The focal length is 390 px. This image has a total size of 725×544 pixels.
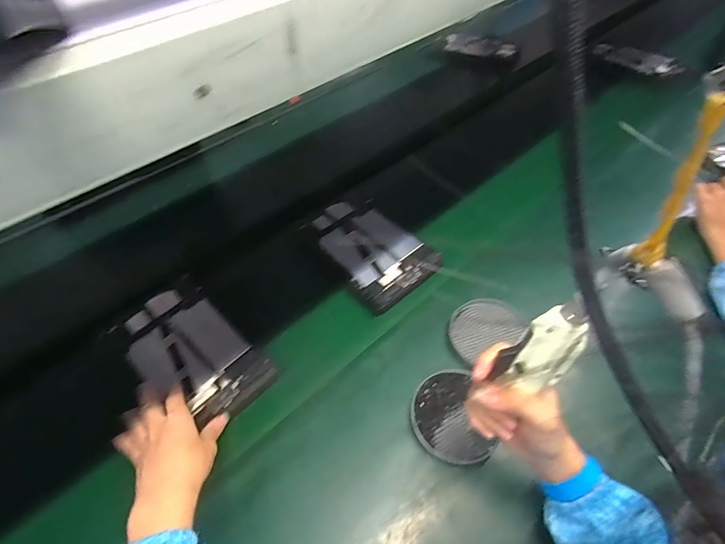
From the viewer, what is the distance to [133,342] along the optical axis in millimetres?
572

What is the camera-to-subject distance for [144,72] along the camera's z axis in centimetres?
18.0

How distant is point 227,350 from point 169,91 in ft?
1.436

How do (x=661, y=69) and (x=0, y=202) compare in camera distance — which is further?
(x=661, y=69)

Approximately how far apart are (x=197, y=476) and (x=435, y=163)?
1.235m

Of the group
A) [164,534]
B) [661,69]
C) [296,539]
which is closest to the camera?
[164,534]

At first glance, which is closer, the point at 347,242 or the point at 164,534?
the point at 164,534

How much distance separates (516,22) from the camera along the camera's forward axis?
1043mm

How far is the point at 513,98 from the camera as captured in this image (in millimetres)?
1184

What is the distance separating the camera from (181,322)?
59.3cm

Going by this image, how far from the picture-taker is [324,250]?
674 millimetres

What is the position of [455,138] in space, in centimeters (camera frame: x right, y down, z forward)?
(31.7, -45.6, 133.9)

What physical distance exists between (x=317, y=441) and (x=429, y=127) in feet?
3.768

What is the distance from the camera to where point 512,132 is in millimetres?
1244

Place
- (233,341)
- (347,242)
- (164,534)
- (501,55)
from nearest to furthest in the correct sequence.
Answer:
(164,534)
(233,341)
(347,242)
(501,55)

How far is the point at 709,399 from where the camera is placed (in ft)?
1.817

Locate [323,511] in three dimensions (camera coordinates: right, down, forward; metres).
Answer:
(-0.045, 0.276, 0.450)

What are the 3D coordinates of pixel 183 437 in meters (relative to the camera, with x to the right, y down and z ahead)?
(-0.192, 0.178, 0.421)

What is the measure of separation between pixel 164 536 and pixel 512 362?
1.109ft

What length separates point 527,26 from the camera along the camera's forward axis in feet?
3.384

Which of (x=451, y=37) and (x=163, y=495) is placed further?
(x=451, y=37)

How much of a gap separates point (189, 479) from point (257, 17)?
0.401 metres

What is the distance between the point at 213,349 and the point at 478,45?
3.635 ft
